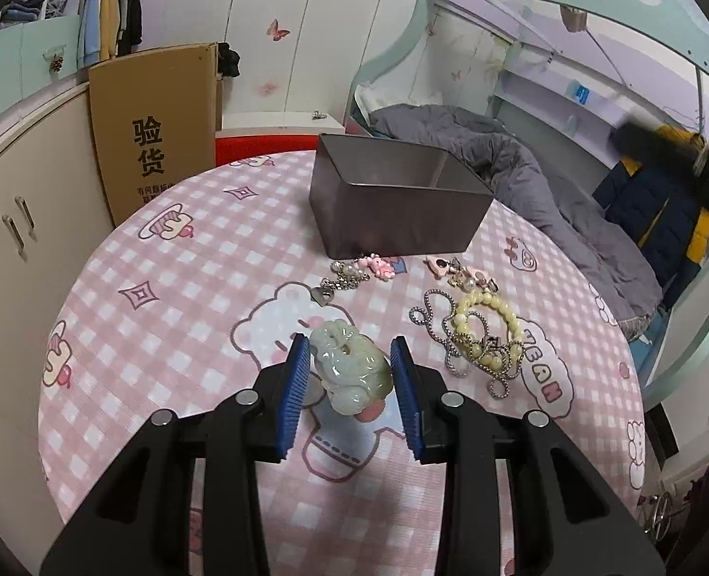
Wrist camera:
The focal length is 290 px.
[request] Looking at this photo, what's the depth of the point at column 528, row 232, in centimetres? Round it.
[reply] Estimated at 35 cm.
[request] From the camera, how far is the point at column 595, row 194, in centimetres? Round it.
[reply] Its depth is about 106 cm.
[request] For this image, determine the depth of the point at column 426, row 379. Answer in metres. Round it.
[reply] Depth: 0.09 m.
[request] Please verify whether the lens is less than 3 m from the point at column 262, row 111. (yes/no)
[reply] yes
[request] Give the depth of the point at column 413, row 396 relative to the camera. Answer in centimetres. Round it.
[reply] Close to 8 cm.
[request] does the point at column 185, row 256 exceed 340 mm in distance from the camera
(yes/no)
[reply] no
